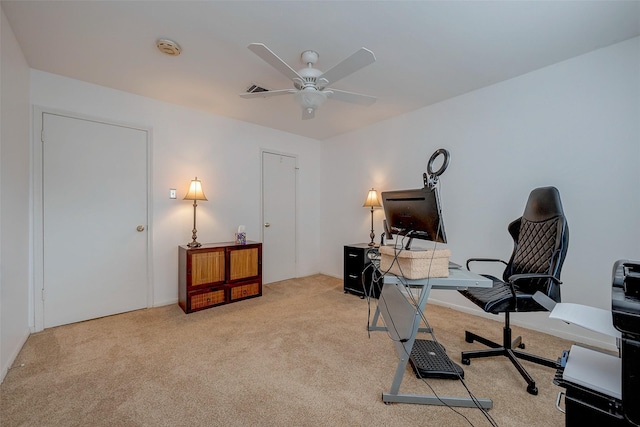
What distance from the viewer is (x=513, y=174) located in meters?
2.65

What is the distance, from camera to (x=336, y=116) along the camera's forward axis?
362 cm

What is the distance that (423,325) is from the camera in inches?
103

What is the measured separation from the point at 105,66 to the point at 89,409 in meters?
2.70

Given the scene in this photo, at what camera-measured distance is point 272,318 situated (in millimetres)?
2814

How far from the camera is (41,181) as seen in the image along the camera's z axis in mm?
2516

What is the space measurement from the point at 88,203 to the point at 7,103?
3.63ft

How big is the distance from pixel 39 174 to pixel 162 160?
106 cm

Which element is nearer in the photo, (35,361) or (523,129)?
(35,361)

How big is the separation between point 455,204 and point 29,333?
4442mm

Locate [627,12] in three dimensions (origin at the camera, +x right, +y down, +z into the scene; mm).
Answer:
(2068, -1352, 1779)

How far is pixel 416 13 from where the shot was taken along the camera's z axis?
1783mm

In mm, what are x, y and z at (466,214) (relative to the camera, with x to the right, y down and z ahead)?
(1664, 11, 3006)

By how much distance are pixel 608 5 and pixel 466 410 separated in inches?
106

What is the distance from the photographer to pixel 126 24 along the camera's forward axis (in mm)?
1896

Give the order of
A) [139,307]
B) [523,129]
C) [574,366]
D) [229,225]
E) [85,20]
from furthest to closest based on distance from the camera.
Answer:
[229,225]
[139,307]
[523,129]
[85,20]
[574,366]

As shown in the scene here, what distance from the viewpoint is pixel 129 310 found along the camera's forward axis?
9.81 ft

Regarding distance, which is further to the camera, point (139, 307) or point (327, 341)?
point (139, 307)

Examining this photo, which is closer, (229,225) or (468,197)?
(468,197)

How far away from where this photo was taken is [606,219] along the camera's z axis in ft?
7.09

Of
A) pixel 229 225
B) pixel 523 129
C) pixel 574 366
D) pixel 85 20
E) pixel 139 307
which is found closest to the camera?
pixel 574 366

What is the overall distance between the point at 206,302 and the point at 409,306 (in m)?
2.37

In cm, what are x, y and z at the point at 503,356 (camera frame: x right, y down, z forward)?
(144, 112, 208)
